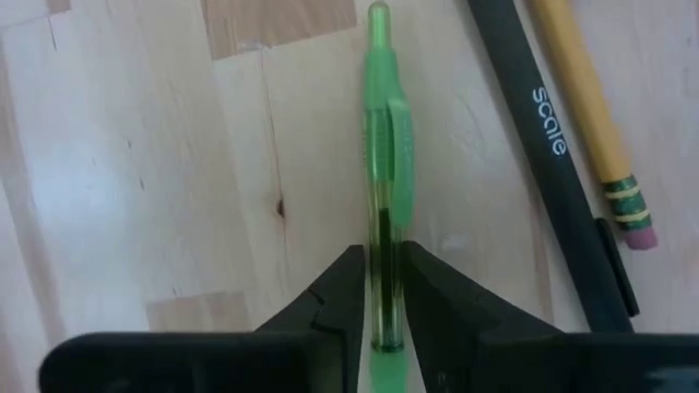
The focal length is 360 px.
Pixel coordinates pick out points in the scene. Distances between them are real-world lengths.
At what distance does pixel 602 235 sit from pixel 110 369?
10.5 centimetres

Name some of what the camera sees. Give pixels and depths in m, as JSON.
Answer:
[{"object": "black pen", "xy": [546, 120], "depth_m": 0.085}, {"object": "yellow pencil", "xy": [591, 109], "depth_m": 0.084}, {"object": "translucent green plastic pen", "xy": [384, 130], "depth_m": 0.093}]

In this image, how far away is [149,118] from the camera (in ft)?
0.335

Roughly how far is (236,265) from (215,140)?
0.123 feet

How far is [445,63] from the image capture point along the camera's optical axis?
9.0 cm

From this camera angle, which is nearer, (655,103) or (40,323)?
(655,103)

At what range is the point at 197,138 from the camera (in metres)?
0.101

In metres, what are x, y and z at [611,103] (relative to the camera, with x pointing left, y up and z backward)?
(-0.065, 0.024, -0.087)

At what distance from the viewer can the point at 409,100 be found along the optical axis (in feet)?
0.304

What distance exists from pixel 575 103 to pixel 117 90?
0.404 ft

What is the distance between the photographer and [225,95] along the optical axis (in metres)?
0.098

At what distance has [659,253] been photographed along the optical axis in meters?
0.092

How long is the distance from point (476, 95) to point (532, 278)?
0.052 meters

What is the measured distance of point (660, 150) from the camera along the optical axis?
0.288 feet

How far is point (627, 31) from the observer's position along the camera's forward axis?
0.084 meters

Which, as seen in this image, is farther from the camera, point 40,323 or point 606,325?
point 40,323

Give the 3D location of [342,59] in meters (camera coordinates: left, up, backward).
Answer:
(0.002, 0.037, -0.093)
